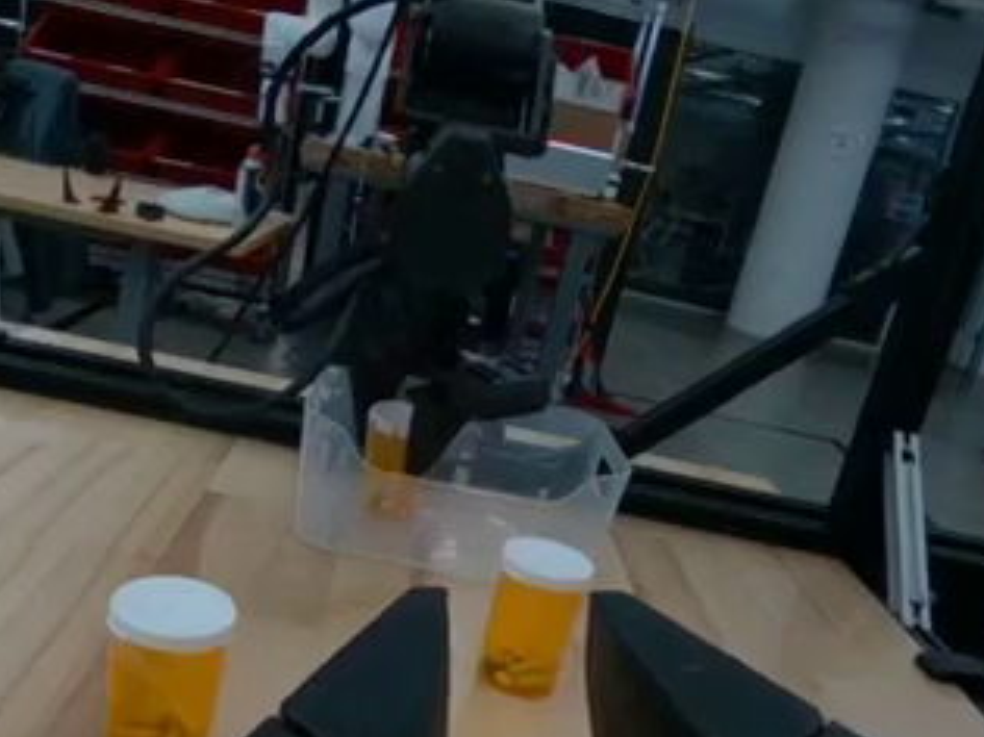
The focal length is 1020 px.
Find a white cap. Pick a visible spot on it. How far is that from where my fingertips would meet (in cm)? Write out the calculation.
Where the fingertips would meet: at (532, 644), depth ≈ 11.0 cm
White cap: at (170, 610), depth ≈ 36.7 cm
Ahead = object depth − fingertip depth = 36.7 − 11.0 = 25.7 cm
Right of the fingertips ≈ -10.7 cm
Down from the fingertips ≈ 3.3 cm
Straight-line distance = √(ahead² + right² + down²) = √(25.7² + (-10.7)² + 3.3²) = 28.0 cm
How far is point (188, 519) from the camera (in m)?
0.601
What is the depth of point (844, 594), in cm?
70.4
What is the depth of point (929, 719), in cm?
55.3
